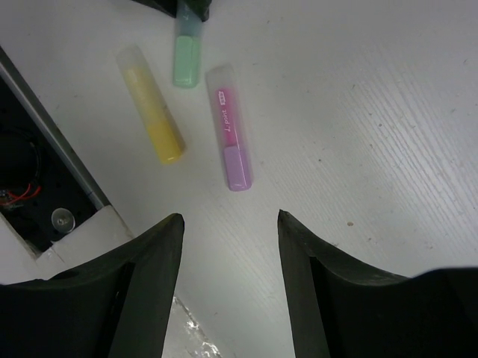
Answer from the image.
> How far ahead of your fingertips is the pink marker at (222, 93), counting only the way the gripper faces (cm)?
15.9 cm
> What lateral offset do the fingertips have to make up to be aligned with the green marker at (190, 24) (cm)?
4.0 cm left
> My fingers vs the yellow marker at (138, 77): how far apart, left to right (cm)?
9.7 cm left
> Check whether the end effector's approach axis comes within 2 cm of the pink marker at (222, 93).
nope
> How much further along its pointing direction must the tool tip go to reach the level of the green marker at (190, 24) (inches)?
8.0 in
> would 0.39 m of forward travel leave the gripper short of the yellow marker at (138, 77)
nope
